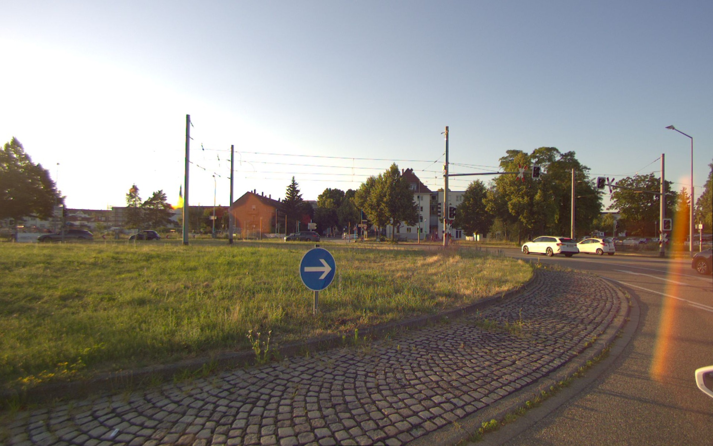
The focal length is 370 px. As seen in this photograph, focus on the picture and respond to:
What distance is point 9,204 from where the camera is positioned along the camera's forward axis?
5546cm

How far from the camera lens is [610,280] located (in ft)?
36.9

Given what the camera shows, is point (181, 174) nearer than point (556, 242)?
Yes

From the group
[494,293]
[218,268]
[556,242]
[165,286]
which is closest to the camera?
[165,286]

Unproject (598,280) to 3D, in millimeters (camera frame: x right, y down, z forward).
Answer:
(7014, 1536, 10736)

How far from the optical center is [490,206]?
1879 inches

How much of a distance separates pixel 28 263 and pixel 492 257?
51.6 ft

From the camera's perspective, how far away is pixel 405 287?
740cm

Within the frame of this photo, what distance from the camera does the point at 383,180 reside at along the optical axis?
5767 centimetres

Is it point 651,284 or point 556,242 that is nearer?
point 651,284

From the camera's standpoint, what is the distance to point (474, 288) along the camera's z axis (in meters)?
7.78

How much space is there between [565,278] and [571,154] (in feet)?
156

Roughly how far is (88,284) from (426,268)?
8.48 m

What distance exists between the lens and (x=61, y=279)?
24.3 ft

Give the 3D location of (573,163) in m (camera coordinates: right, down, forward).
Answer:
(28.07, -7.82, 47.81)

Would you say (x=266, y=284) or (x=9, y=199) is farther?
(x=9, y=199)

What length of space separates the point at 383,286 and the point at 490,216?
56516 millimetres

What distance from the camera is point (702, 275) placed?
13.6 m

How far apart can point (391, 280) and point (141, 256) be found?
333 inches

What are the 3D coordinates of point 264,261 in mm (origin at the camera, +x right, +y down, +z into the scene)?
(-2853, 1028, 11051)

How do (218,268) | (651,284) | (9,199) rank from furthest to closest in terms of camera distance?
(9,199), (651,284), (218,268)

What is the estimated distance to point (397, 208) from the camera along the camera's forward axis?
55939mm

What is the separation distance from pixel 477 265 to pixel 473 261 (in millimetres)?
1315
